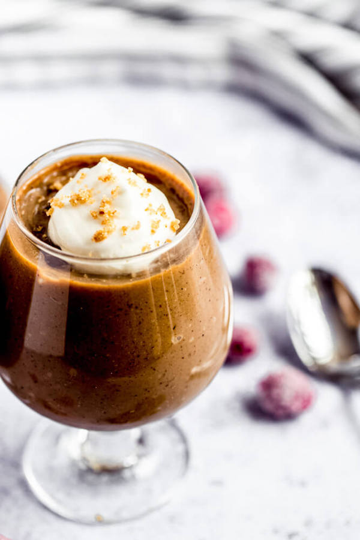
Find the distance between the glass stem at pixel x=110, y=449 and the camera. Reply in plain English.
It's roughly 0.361 m from the lens.
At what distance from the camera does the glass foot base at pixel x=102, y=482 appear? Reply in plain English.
Maybe 0.354 m.
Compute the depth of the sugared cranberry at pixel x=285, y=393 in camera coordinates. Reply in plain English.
Depth: 0.361 m.
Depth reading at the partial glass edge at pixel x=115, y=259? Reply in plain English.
Roughly 0.286 m from the viewpoint.
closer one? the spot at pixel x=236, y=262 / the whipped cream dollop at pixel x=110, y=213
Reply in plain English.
The whipped cream dollop at pixel x=110, y=213 is nearer the lens.
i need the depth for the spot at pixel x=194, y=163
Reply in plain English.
About 0.473 m.
